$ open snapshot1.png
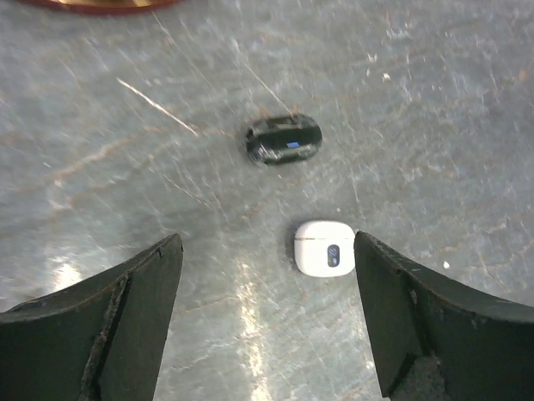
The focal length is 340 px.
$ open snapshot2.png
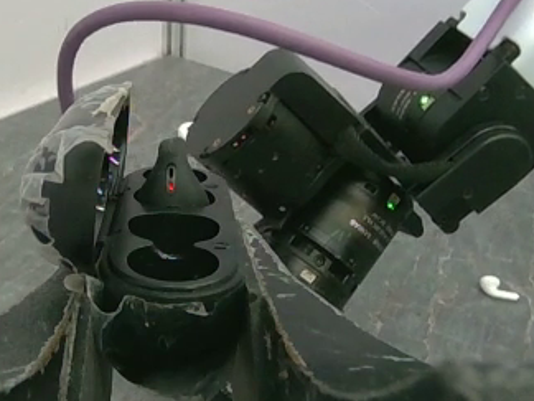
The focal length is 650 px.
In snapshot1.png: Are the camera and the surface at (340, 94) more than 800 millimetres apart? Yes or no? no
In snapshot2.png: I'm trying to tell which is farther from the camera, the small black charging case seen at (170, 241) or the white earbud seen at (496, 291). the white earbud
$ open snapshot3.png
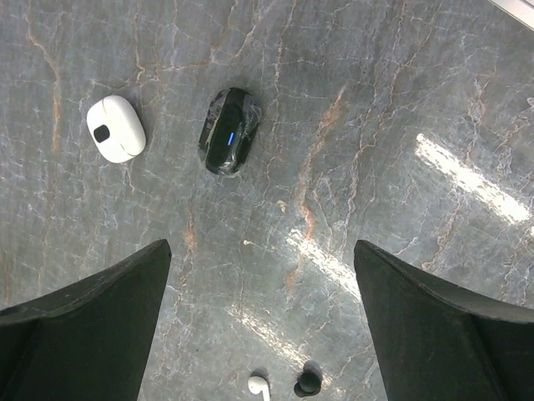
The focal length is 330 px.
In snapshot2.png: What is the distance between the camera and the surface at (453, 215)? ~316 millimetres
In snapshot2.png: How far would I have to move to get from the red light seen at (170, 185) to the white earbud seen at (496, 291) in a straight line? ~499 millimetres
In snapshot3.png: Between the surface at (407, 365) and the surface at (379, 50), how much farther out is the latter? ~121 millimetres
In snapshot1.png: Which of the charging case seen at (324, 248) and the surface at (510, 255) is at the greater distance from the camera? the surface at (510, 255)
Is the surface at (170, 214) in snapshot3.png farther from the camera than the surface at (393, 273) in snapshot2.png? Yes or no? no
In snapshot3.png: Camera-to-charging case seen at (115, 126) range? ~267 millimetres
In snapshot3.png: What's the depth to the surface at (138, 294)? ~111 millimetres
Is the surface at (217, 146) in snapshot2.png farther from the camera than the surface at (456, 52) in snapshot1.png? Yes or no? no
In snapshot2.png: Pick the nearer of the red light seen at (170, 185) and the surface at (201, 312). the surface at (201, 312)
